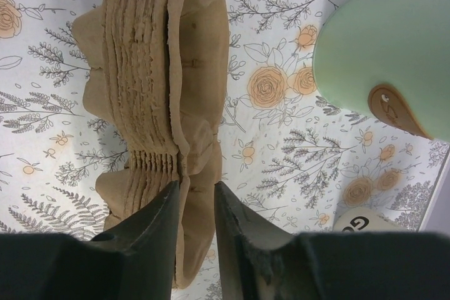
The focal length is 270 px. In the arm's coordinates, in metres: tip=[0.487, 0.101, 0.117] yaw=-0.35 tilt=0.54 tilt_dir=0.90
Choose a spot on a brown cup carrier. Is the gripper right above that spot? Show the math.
Brown cup carrier: pixel (390, 109)
Going straight down, the gripper lands at: (190, 171)
Error right in the image: about 0.141 m
Error up in the image: about 0.031 m
Image right, in the arm's axes = (cos(yaw), sin(yaw)) = (cos(-0.35), sin(-0.35)) = (0.939, -0.343)
Image up, in the arm's axes = (-sin(yaw), cos(yaw)) = (0.343, 0.939)
Move = error right * image right + error up * image up = 0.141 * (0.939, -0.343) + 0.031 * (0.343, 0.939) = (0.143, -0.019) m
Target = tip + move = (0.487, 0.101) + (0.143, -0.019) = (0.630, 0.082) m
Distance to move = sqrt(0.143^2 + (-0.019)^2) = 0.144 m
Lined up (within 0.02 m)? 0.144 >= 0.02, so no
